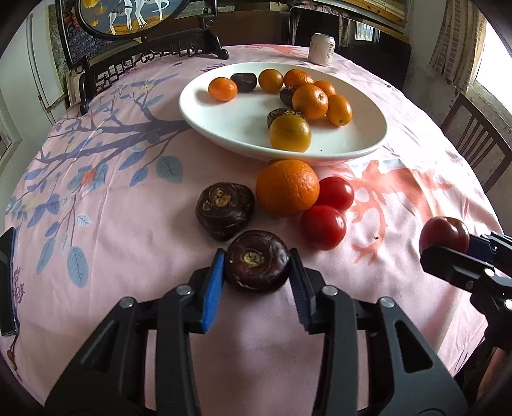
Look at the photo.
> Compute the depth of the pink tablecloth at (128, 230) in camera coordinates. I need it in centimetres. Digits only.
13.3
> Is the large orange at (287, 188)'s width bigger than 9.8cm?
No
> How far is the yellowish orange at (289, 133) from where the picture was taken? I need it in centimetres. Digits only.
14.8
> As seen in the photo, which lies farther from the camera: the large orange at (287, 188) or the white oval plate?
white oval plate
